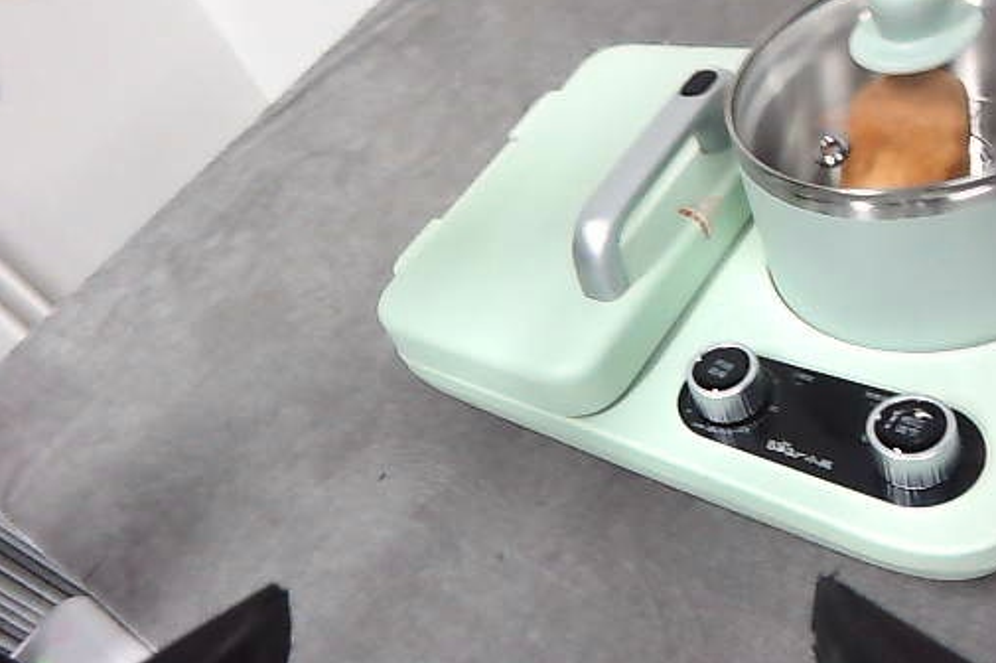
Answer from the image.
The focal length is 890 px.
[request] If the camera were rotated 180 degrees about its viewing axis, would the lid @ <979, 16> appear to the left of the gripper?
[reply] yes
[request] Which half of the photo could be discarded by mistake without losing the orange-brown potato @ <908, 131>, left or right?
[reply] left
